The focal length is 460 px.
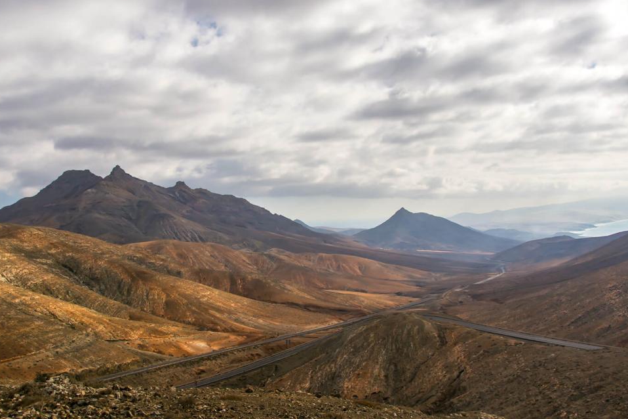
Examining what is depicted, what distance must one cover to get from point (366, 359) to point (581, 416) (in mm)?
36796

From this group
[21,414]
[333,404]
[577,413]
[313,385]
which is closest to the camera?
[21,414]

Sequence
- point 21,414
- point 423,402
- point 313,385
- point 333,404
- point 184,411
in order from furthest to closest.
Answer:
point 313,385 → point 423,402 → point 333,404 → point 184,411 → point 21,414

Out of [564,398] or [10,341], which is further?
[10,341]

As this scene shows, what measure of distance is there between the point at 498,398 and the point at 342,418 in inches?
1308

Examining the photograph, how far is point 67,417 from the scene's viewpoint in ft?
54.8

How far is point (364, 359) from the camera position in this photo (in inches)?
2872

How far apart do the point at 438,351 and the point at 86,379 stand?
176 ft

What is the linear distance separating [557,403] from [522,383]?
26.2 ft

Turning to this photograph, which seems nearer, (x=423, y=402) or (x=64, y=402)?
(x=64, y=402)

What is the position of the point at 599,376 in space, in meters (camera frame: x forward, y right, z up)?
(45.88, 26.89, -15.97)

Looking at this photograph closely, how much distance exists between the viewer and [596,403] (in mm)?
40793

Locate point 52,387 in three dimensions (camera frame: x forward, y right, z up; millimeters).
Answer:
(20158, -12076, -8253)

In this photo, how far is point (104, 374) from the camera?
69.3m

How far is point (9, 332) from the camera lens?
72433mm

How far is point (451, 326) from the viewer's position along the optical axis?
264ft

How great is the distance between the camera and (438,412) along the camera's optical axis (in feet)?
175

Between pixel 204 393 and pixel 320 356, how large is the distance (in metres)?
56.5

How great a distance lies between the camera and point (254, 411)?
21867 millimetres

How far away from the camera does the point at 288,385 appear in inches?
2725

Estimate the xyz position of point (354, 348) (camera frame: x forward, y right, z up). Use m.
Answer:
(76.63, 6.55, -23.22)

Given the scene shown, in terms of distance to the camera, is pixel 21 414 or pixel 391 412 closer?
pixel 21 414

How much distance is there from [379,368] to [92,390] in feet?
185
